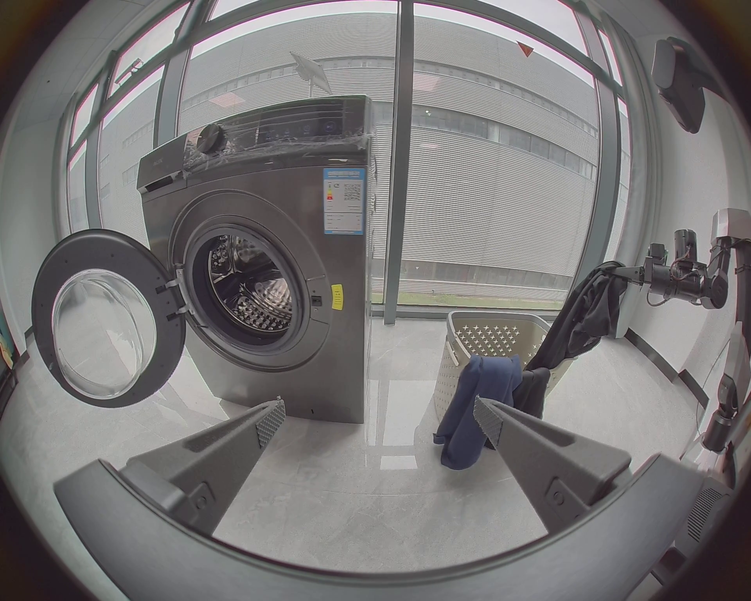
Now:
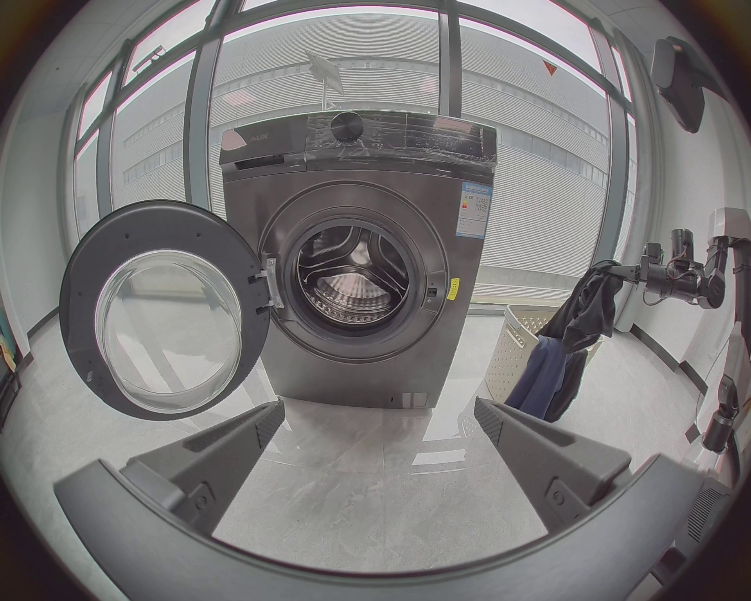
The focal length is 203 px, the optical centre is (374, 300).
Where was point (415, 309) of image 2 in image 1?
[305, 318]
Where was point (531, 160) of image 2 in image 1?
[503, 148]
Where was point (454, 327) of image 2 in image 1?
[352, 339]
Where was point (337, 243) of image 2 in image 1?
hidden
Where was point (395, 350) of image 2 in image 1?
[297, 361]
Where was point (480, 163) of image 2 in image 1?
[339, 142]
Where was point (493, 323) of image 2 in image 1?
hidden
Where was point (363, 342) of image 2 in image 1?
[264, 351]
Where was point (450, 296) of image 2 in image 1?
[335, 305]
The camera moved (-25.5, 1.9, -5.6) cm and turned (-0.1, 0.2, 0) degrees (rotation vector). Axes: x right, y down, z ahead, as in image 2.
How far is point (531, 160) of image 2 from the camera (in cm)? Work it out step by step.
In image 1: (503, 148)
Lens distortion: too large to triangulate
Depth ≈ 88.2 cm
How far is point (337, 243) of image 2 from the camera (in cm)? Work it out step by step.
In image 1: hidden, so can't triangulate
Depth ≈ 69.0 cm
